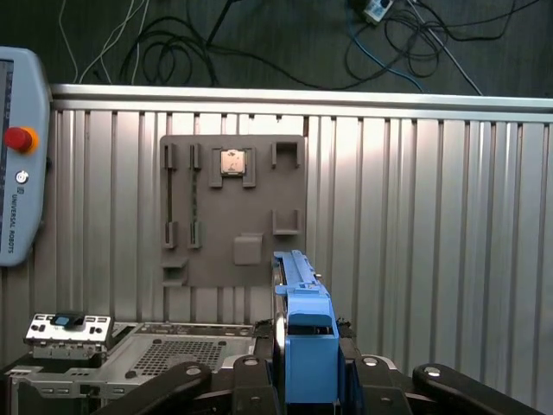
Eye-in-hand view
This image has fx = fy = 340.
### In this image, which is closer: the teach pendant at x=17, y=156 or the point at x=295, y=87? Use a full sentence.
Weighing the teach pendant at x=17, y=156 against the point at x=295, y=87 for camera distance, the nearer is the teach pendant at x=17, y=156.

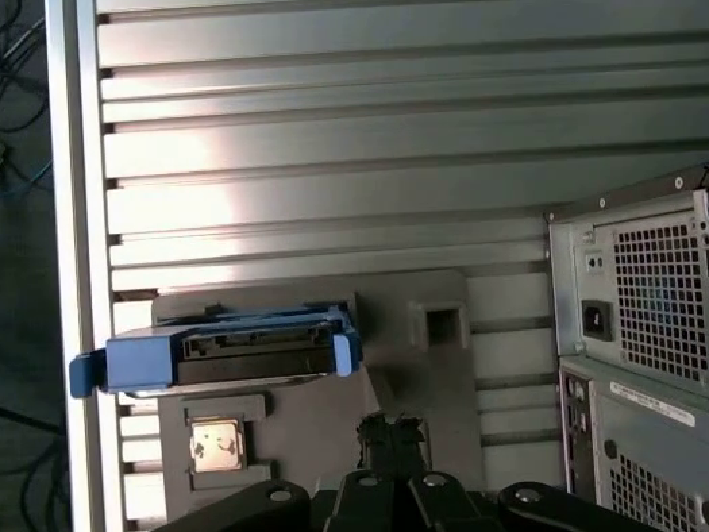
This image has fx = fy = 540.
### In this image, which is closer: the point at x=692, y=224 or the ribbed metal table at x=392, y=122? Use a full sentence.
Weighing the point at x=692, y=224 against the ribbed metal table at x=392, y=122 for camera distance, the nearer is the point at x=692, y=224.

